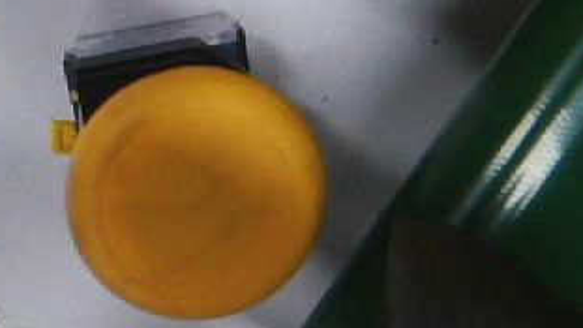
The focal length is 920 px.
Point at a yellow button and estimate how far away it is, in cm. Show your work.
Location: (195, 175)
Edge pixels: (68, 193), (323, 193)
Size in the image = 323 − 68 = 255 px
True size ≈ 3.7 cm
Depth = focal length × true size / size in the image = 920 × 3.7 / 255 = 13.3 cm
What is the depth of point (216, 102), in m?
0.131
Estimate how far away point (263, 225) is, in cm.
13.3
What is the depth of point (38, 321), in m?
0.214
